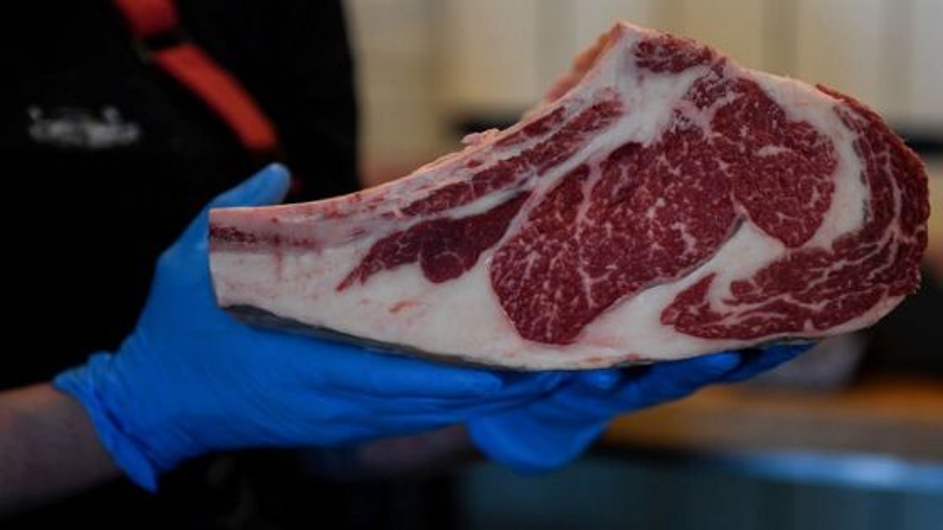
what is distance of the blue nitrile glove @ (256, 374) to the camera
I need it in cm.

73.6

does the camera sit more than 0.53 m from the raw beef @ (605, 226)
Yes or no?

yes

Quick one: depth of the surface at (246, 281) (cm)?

67.9

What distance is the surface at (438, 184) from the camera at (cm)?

67.5

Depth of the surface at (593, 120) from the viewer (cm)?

67.6

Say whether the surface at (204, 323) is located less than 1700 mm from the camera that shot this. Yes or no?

yes

